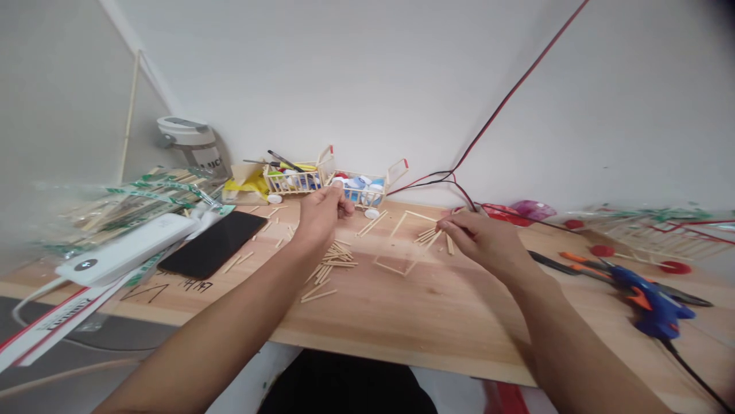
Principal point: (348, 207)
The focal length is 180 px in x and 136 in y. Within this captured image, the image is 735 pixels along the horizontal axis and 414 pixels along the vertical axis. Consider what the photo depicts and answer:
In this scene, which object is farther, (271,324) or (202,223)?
(202,223)

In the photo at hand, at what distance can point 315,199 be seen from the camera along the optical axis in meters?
0.257

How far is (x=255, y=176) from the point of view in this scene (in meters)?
0.416

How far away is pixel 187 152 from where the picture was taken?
41.5 cm

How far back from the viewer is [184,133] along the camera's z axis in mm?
340

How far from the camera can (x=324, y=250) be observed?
9.09 inches

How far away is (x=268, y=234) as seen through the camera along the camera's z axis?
13.82 inches

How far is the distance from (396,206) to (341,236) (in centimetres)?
21.2

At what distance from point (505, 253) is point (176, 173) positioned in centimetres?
57.3

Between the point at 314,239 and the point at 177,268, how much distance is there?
0.858 metres

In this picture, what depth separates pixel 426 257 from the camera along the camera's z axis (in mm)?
342

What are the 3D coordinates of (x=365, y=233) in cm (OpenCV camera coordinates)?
(3.5, 7.1, 37.7)

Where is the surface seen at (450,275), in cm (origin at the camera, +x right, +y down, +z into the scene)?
(17.4, 15.6, 31.3)

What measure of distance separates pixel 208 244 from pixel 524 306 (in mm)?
966

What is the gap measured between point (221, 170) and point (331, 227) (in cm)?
38.4

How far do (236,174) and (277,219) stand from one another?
0.152m

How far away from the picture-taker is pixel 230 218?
0.794 meters

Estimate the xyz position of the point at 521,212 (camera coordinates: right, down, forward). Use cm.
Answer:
(40.9, 1.8, 43.0)

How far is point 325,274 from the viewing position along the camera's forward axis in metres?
0.290
